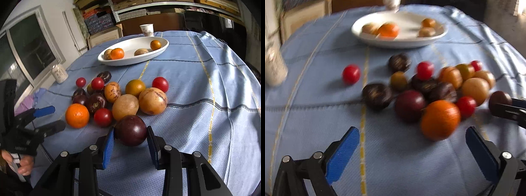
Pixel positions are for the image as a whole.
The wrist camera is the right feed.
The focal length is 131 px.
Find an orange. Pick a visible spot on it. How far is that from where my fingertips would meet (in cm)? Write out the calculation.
Where the fingertips would meet: pixel (412, 125), depth ≈ 13.1 cm
Orange: pixel (439, 119), depth ≈ 12.7 cm
Ahead = object depth - fingertip depth = 12.7 - 13.1 = -0.4 cm
Right of the fingertips ≈ 2.8 cm
Down from the fingertips ≈ -0.7 cm
Straight-line distance = √(ahead² + right² + down²) = √((-0.4)² + 2.8² + (-0.7)²) = 2.9 cm
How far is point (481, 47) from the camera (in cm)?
34.5
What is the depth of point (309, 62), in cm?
23.6
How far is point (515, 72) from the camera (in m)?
0.28
